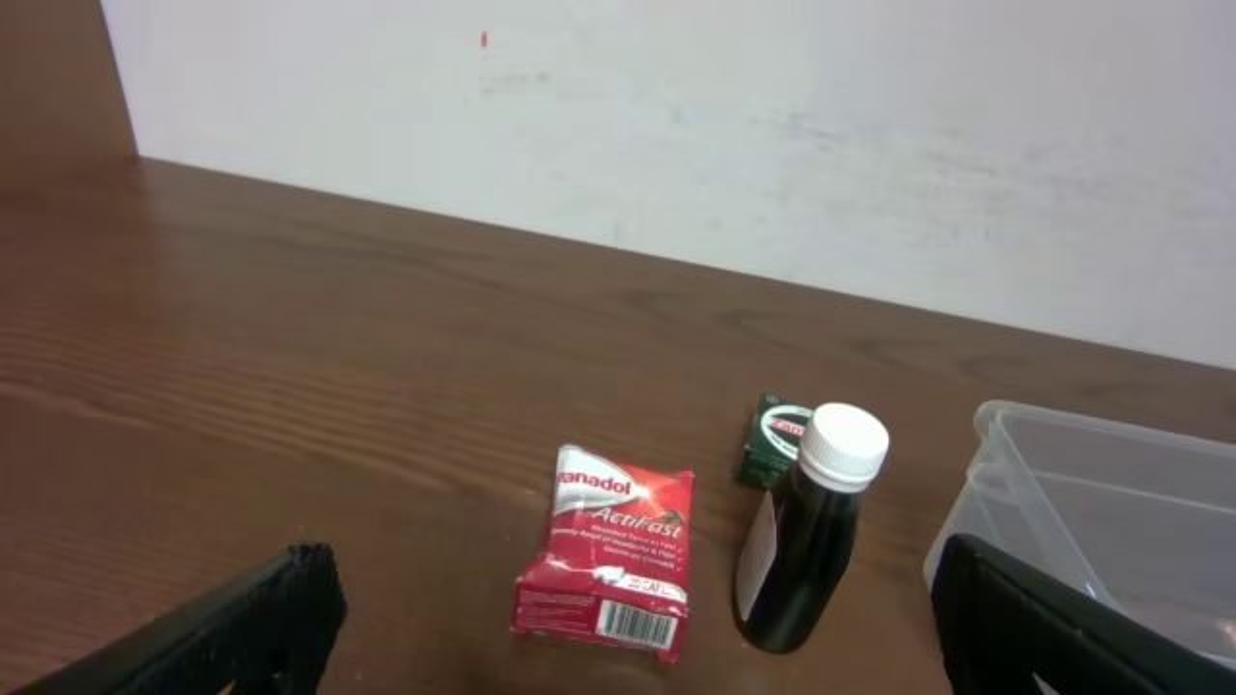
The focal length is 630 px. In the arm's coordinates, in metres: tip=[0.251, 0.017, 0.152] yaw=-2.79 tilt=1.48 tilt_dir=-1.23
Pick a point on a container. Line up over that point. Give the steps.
Container: pixel (1095, 495)
Going straight down, the gripper lands: below the image
Error right in the image ≈ 0.236 m
Error up in the image ≈ 0.146 m
Image right, in the arm's axes = (cos(yaw), sin(yaw)) = (cos(-2.79), sin(-2.79)) = (-0.939, -0.344)
Image up, in the arm's axes = (-sin(yaw), cos(yaw)) = (0.344, -0.939)
Move = error right · image right + error up · image up = 0.236 · (-0.939, -0.344) + 0.146 · (0.344, -0.939) = (-0.171, -0.218) m
Goal = tip + move = (0.251, 0.017) + (-0.171, -0.218) = (0.080, -0.201) m
Length of the move = √((-0.171)² + (-0.218)²) = 0.277 m
Lined up before the move (within 0.02 m)? 0.277 ≥ 0.02, so no
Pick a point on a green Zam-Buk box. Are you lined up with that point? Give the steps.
Green Zam-Buk box: pixel (779, 423)
Going straight down, the gripper lands: below the image
Error right in the image ≈ 0.117 m
Error up in the image ≈ 0.231 m
Image right, in the arm's axes = (cos(yaw), sin(yaw)) = (cos(-2.79), sin(-2.79)) = (-0.939, -0.344)
Image up, in the arm's axes = (-sin(yaw), cos(yaw)) = (0.344, -0.939)
Move = error right · image right + error up · image up = 0.117 · (-0.939, -0.344) + 0.231 · (0.344, -0.939) = (-0.030, -0.257) m
Goal = tip + move = (0.251, 0.017) + (-0.030, -0.257) = (0.221, -0.240) m
Length of the move = √((-0.030)² + (-0.257)²) = 0.259 m
Lined up (within 0.02 m)? 0.259 ≥ 0.02, so no
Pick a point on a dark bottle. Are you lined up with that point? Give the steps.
Dark bottle: pixel (800, 539)
Going straight down, the gripper lands: below the image
Error right in the image ≈ 0.086 m
Error up in the image ≈ 0.104 m
Image right, in the arm's axes = (cos(yaw), sin(yaw)) = (cos(-2.79), sin(-2.79)) = (-0.939, -0.344)
Image up, in the arm's axes = (-sin(yaw), cos(yaw)) = (0.344, -0.939)
Move = error right · image right + error up · image up = 0.086 · (-0.939, -0.344) + 0.104 · (0.344, -0.939) = (-0.045, -0.127) m
Goal = tip + move = (0.251, 0.017) + (-0.045, -0.127) = (0.206, -0.110) m
Length of the move = √((-0.045)² + (-0.127)²) = 0.135 m
Lined up (within 0.02 m)? 0.135 ≥ 0.02, so no
